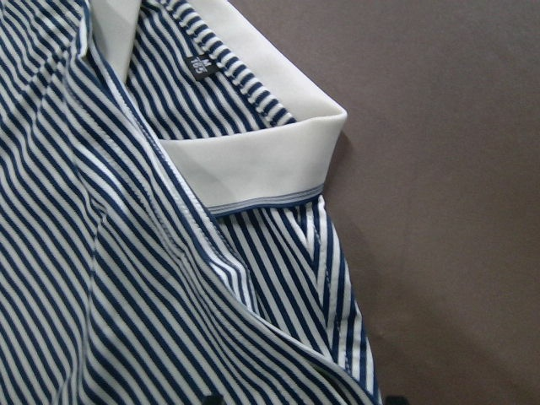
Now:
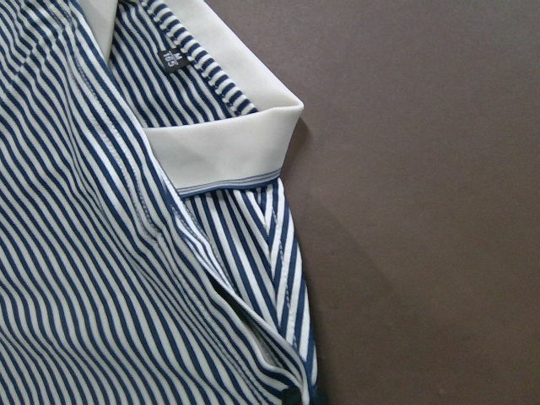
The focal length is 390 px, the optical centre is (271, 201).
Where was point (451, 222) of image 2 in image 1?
out of view
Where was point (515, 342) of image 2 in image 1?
out of view
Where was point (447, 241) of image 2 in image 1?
out of view
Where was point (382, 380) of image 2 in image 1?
out of view
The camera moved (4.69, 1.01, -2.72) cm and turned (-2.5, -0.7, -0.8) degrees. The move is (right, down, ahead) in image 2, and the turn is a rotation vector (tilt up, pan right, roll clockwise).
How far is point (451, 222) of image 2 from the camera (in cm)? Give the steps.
Same point in image 1: out of view, so can't triangulate
Depth by eye ≈ 19.3 cm
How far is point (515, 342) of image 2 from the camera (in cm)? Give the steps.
Same point in image 1: out of view, so can't triangulate
Depth by eye ≈ 18.0 cm
